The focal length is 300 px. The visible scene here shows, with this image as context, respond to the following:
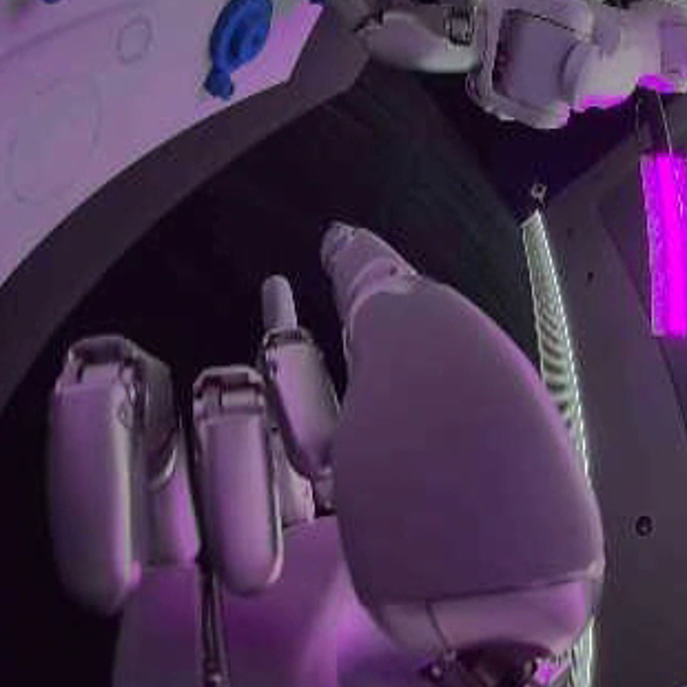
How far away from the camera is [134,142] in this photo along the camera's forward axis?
0.175 meters

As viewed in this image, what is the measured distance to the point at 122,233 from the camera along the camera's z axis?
0.246 m

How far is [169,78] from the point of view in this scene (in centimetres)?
16.4

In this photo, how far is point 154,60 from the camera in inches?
5.46

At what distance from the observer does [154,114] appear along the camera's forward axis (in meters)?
0.175

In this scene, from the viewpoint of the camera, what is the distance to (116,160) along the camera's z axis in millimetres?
168

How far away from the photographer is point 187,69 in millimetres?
173
